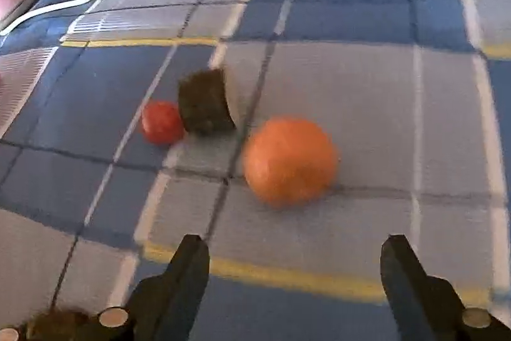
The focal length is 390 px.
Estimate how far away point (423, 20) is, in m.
0.241
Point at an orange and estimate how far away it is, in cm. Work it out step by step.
Pixel: (291, 161)
Opposite edges: (242, 165), (338, 155)
Size in pixels = sqrt((338 - 242)**2 + (165 - 155)**2) = 97 px
Real size ~ 4.2 cm
Distance from the camera = focal length * real size / size in pixels = 390 * 4.2 / 97 = 16.9 cm
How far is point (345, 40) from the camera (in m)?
0.241
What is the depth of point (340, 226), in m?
0.168
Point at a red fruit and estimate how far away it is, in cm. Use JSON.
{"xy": [162, 122], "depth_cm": 20.2}
